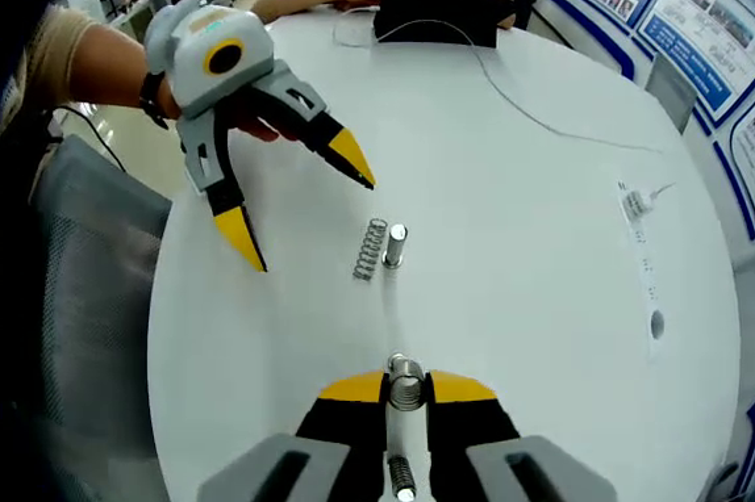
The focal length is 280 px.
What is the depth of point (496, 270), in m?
0.244
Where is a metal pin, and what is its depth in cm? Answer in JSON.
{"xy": [392, 258], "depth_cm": 21.3}
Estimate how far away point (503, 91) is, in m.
0.357
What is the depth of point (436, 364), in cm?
20.5
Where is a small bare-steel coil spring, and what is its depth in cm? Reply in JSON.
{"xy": [374, 238], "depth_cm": 23.4}
